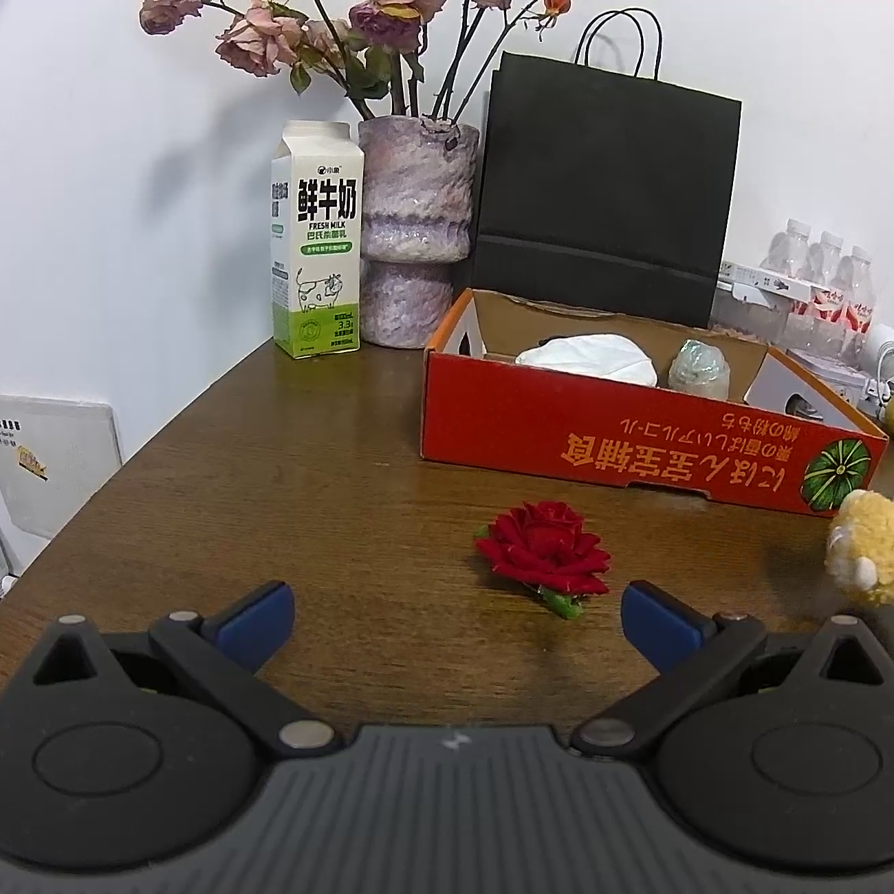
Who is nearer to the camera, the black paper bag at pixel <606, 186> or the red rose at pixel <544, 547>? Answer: the red rose
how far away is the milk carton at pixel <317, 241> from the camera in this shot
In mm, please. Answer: 430 mm
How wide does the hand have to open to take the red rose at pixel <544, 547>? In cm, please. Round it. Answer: 5 cm
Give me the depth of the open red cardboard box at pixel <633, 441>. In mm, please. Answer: 294 mm
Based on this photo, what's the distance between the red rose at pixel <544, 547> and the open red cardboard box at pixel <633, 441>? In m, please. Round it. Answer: 0.12 m
